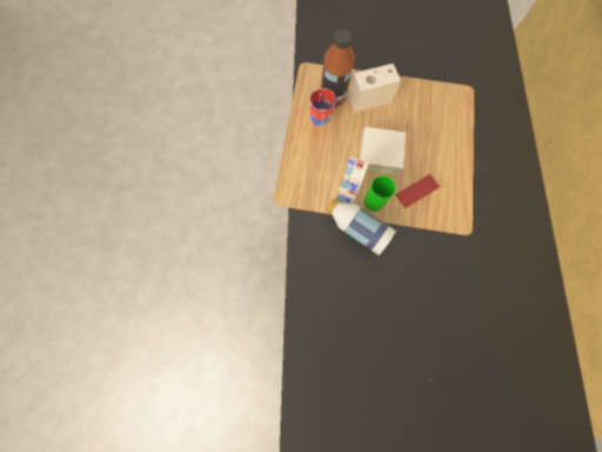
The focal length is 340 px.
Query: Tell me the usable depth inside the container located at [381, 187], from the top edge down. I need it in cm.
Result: 7.4
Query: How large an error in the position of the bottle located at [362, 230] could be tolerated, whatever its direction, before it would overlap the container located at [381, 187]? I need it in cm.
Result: 1.8
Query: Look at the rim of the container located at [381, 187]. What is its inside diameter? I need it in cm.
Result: 4.3
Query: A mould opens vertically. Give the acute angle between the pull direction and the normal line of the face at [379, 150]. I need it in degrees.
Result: 0
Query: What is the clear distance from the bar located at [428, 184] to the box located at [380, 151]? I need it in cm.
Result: 3.1
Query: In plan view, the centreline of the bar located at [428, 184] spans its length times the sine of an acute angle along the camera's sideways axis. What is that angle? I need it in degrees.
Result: 56
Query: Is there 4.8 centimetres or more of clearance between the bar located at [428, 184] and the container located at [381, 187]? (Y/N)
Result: N
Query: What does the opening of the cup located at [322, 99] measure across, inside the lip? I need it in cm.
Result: 5.1
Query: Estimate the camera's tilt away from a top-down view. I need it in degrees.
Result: 17
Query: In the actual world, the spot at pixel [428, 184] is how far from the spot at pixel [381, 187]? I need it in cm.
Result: 10.6
